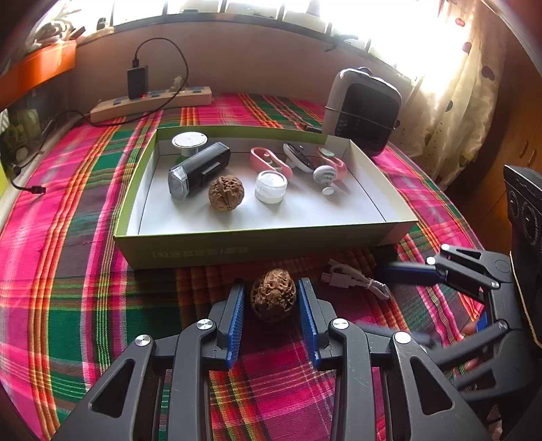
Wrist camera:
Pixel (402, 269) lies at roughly 5.3 in from the camera.
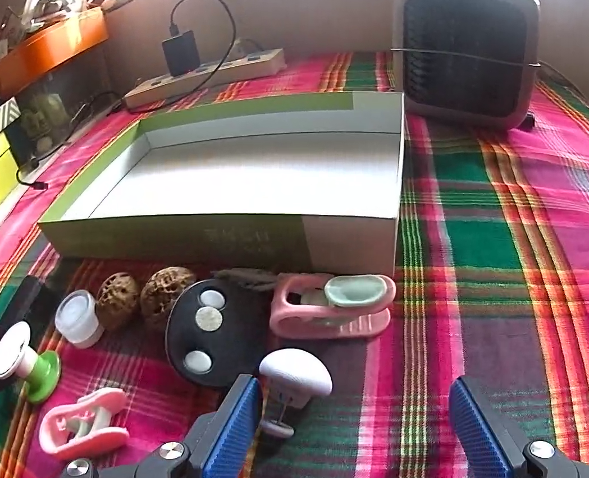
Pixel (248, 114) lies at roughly 10.7 in from the camera.
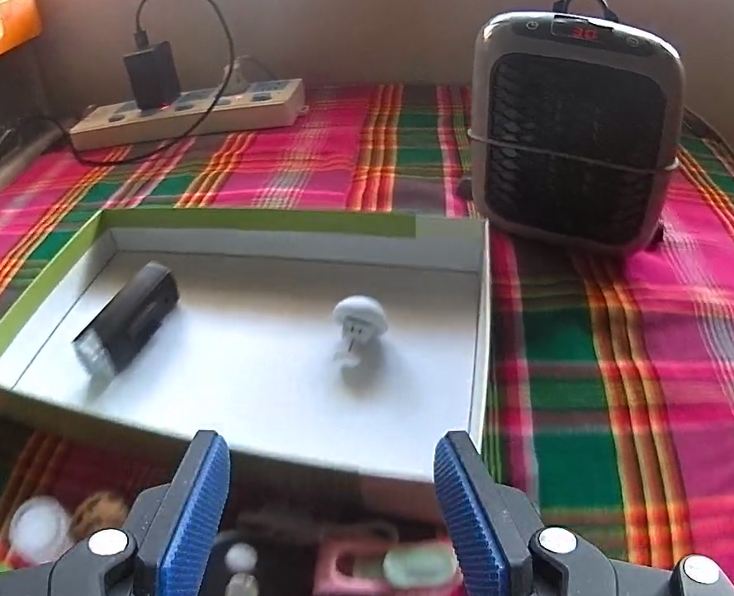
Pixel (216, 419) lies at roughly 8.4 in from the camera.
